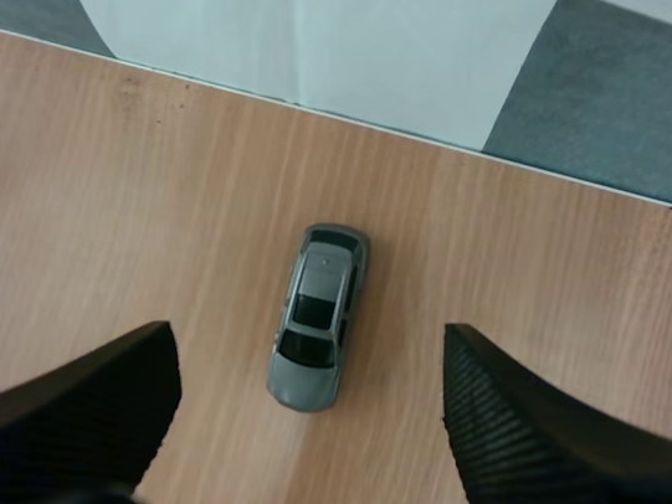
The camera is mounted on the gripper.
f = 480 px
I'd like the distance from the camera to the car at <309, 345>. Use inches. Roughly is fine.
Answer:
It's about 6 in away.
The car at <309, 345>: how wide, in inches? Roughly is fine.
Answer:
It measures about 1 in.
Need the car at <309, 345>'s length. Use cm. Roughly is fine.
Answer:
About 7 cm, I think.
